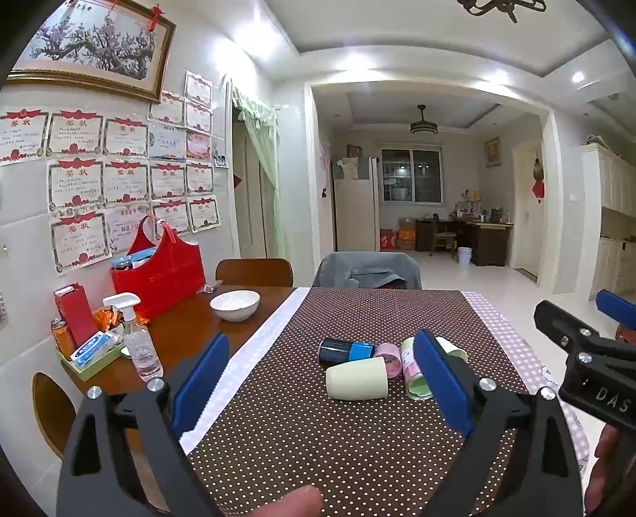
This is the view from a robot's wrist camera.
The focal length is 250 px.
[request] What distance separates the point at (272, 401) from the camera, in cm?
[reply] About 41.1 centimetres
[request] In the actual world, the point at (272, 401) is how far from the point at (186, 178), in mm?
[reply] About 1245 millimetres
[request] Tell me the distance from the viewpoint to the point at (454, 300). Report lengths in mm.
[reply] About 786 millimetres
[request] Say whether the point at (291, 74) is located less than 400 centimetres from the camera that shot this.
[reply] Yes
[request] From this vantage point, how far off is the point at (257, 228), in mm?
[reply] About 2555 millimetres
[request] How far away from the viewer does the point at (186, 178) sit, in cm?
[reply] About 115.7 centimetres
